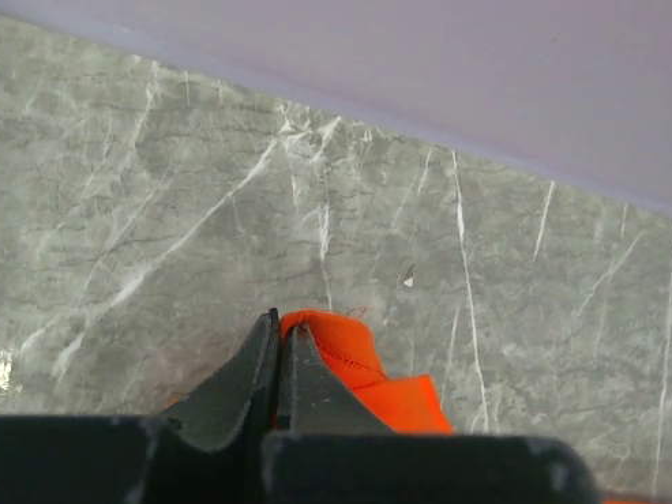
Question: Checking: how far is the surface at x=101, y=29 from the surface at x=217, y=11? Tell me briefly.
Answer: Around 62 mm.

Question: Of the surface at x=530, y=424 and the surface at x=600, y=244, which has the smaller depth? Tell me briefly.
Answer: The surface at x=530, y=424, I think.

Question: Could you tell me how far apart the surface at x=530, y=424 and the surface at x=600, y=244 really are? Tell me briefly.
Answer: 152 mm

